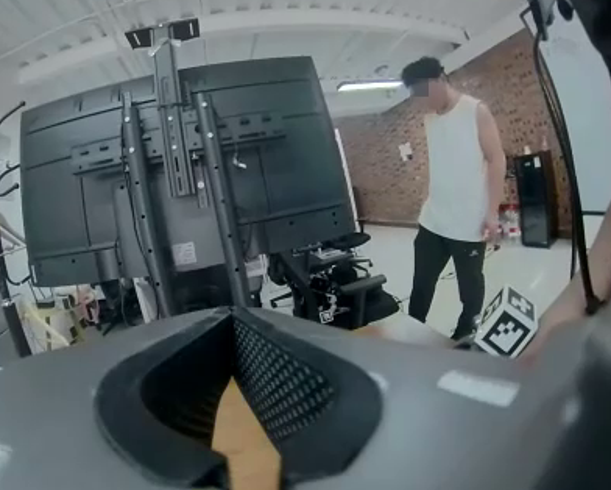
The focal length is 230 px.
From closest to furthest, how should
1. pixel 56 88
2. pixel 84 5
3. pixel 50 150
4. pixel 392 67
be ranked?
pixel 50 150
pixel 84 5
pixel 56 88
pixel 392 67

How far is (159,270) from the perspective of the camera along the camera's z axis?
1.699 ft

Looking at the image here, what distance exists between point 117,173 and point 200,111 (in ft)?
1.079

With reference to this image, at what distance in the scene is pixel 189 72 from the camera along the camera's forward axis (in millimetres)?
590

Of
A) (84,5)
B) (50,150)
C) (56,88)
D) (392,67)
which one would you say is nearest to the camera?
(50,150)

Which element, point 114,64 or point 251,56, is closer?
point 114,64

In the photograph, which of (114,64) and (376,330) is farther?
(114,64)

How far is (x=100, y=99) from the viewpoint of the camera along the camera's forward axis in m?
0.478

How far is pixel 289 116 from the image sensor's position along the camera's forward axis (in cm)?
70.9

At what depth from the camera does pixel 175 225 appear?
1.964ft

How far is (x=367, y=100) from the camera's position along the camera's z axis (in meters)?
3.748

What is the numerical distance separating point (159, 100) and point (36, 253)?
0.668 m

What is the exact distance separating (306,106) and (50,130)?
914 millimetres

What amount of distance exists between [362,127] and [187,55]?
3.708m

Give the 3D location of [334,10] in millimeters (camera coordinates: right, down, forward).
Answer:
(458, -2228, 1677)

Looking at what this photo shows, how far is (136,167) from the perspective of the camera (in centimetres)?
46.0

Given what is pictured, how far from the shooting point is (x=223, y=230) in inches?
22.25

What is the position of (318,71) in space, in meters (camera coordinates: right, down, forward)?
(0.326, -2.433, 2.862)

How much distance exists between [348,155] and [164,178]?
503.0cm

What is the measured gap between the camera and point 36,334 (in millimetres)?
974

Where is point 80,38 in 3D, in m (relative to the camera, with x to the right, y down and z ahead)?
(-1.766, -1.686, 0.860)

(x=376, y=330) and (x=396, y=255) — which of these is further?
(x=396, y=255)

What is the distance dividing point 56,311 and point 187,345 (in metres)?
1.746
